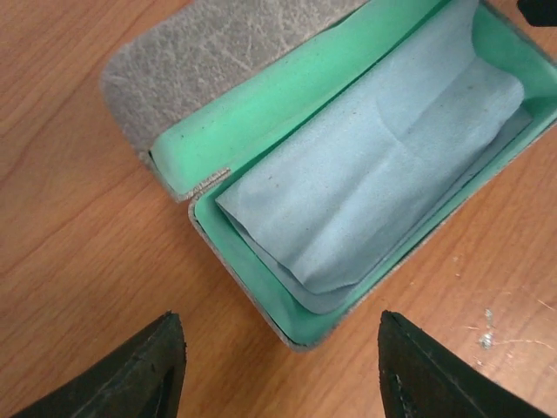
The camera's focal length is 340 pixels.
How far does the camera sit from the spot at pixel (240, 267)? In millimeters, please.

That's 116 mm.

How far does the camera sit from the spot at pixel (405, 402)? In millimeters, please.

That's 80 mm.

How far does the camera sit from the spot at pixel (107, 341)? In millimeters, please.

That's 120 mm.

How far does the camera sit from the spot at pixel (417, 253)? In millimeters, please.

That's 137 mm.

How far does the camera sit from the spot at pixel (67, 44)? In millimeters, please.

That's 148 mm.

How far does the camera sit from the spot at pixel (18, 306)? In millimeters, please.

That's 120 mm.

